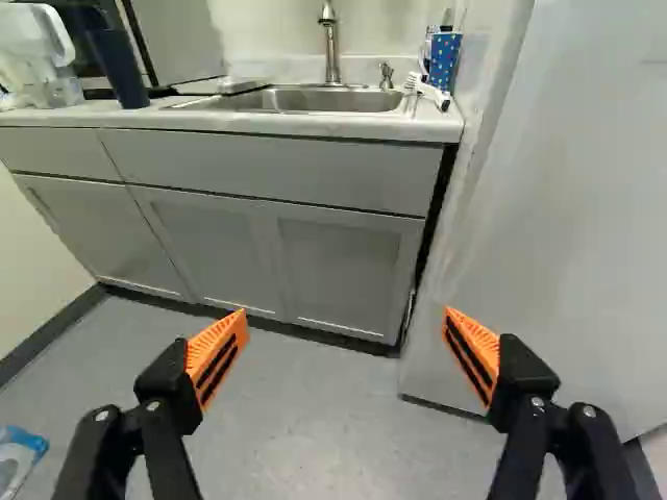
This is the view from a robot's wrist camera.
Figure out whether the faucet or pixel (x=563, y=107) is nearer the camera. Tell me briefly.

Pixel (x=563, y=107), by the look of it.

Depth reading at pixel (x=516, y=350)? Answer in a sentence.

The depth is 12.4 cm.

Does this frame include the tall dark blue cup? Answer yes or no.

yes

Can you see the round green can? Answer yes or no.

no

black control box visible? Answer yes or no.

no

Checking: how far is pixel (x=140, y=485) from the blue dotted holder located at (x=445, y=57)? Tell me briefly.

149.8 cm or so.

